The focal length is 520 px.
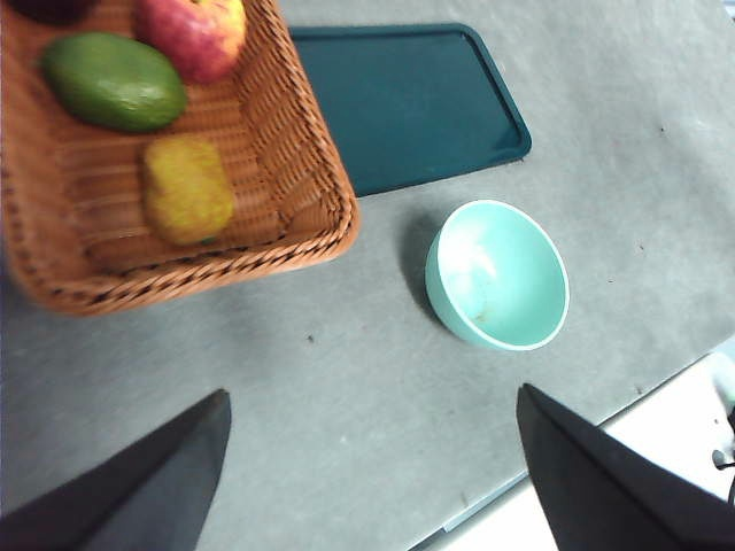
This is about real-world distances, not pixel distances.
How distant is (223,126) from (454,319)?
223 millimetres

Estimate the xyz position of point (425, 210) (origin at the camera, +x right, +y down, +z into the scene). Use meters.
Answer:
(0.043, -0.058, 0.457)

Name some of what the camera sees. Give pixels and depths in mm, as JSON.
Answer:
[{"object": "golden oval fruit", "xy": [187, 189], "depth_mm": 310}, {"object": "red-yellow apple", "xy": [195, 30], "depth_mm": 334}, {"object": "green fruit", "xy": [113, 80], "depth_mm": 310}, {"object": "brown wicker basket", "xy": [287, 137], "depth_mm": 370}]

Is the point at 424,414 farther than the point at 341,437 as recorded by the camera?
Yes

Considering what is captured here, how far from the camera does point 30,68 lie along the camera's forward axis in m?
0.331

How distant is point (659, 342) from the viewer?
524 millimetres

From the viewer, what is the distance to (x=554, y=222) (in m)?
0.521

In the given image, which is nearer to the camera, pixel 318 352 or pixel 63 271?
pixel 63 271

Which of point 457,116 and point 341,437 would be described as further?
point 457,116

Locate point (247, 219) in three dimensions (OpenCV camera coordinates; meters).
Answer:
(-0.091, -0.040, 0.371)

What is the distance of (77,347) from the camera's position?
1.005 ft

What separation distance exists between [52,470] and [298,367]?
14.9 centimetres

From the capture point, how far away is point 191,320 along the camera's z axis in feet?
1.110

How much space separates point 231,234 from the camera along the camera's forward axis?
0.362 metres

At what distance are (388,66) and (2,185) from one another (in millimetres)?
341

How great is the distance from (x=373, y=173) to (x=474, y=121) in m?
0.143

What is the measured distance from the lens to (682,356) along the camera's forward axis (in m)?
0.531

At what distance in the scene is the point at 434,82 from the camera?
20.16 inches
